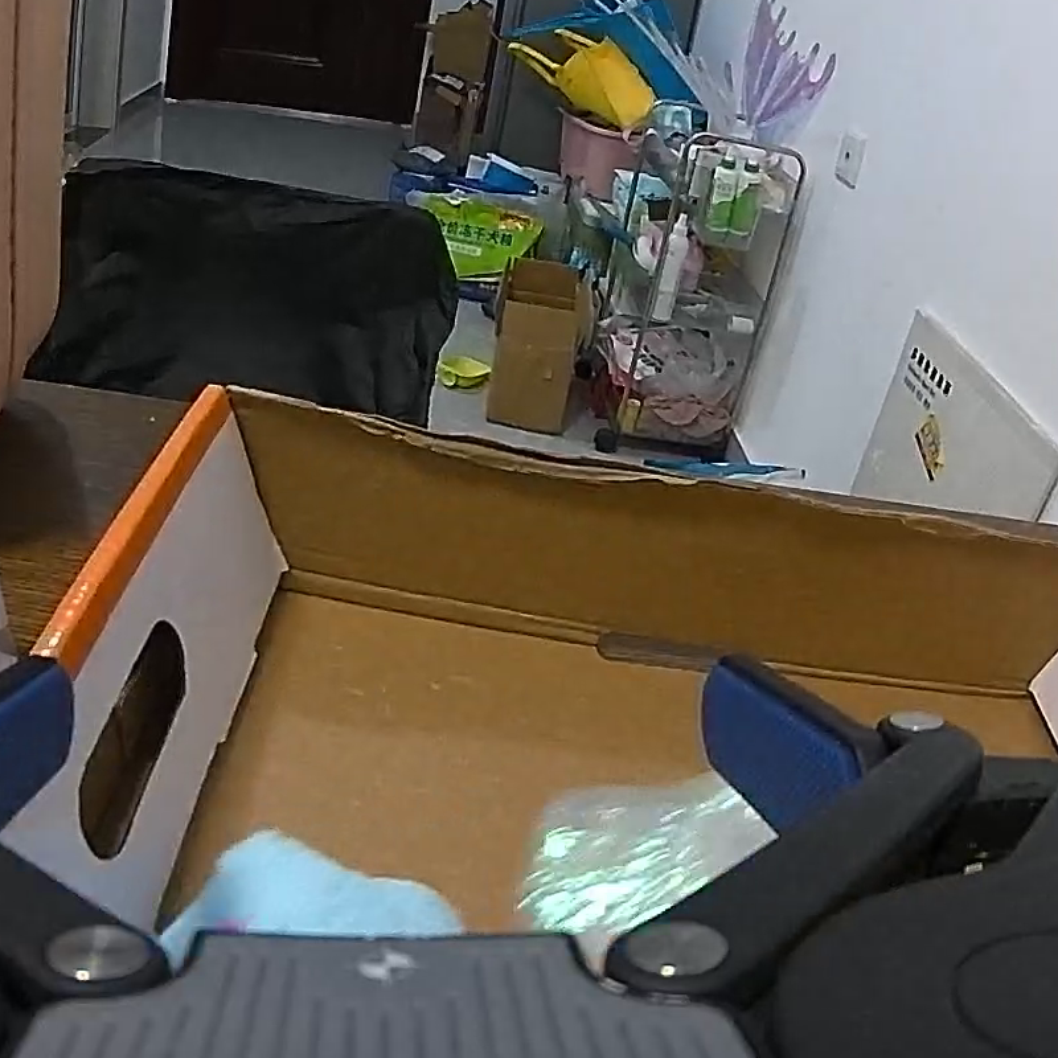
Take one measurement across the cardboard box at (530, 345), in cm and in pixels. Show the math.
Actual size ~ 16.2 cm
Opposite edges: (497, 341), (577, 351)
Apparent size = sqrt((577 - 497)**2 + (351 - 341)**2) = 81 px
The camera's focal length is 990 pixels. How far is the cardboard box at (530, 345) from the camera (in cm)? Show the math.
Depth = focal length * actual size / apparent size = 990 * 16.2 / 81 = 198.0 cm
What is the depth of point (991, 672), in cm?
30.5
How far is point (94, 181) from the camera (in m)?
1.083
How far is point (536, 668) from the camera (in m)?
0.302
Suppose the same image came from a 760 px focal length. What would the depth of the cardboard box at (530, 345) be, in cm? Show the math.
Depth = focal length * actual size / apparent size = 760 * 16.2 / 81 = 152.0 cm
